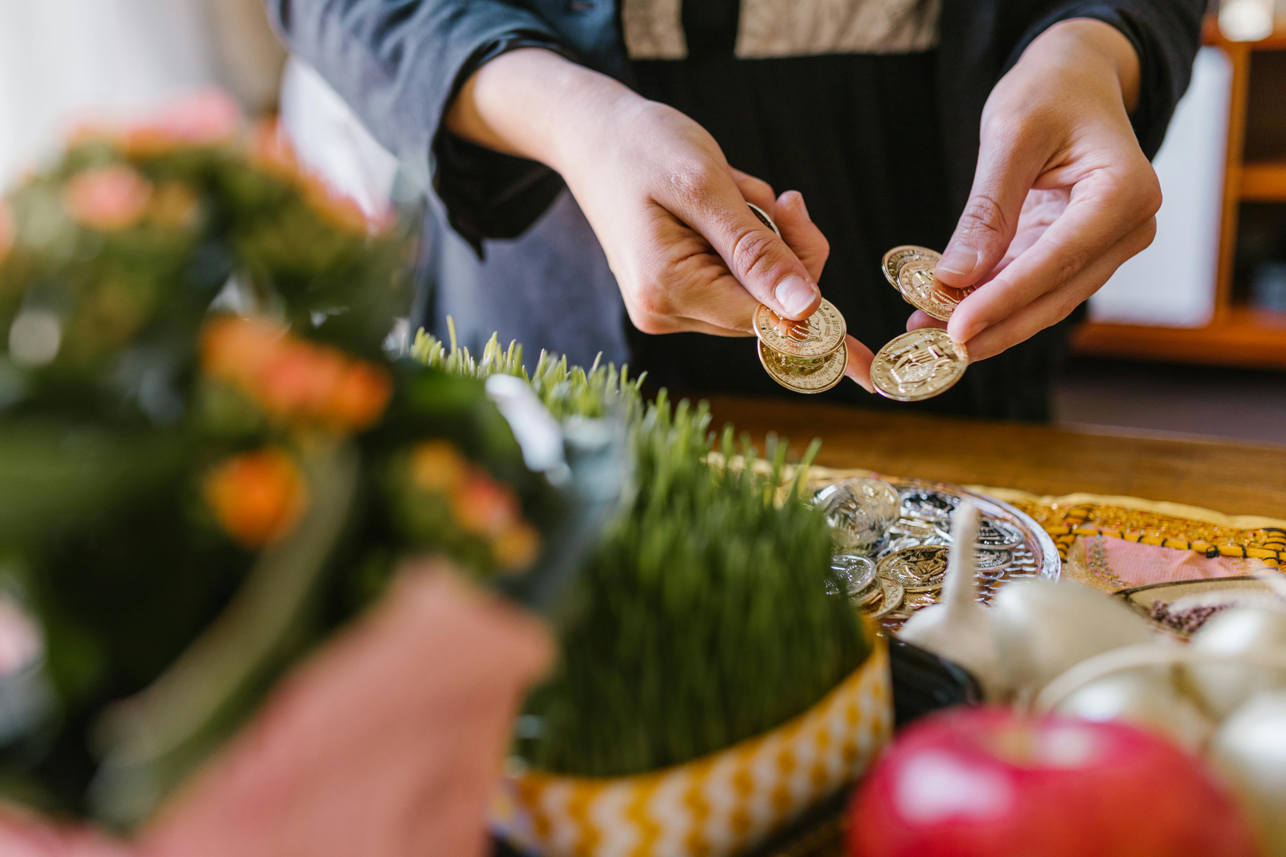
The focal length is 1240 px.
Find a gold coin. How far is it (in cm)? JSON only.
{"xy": [918, 365], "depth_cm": 50.0}
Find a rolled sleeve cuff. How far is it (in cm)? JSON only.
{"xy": [489, 171], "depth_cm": 59.9}
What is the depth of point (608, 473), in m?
0.26
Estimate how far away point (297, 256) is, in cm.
24.2
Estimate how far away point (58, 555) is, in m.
0.23
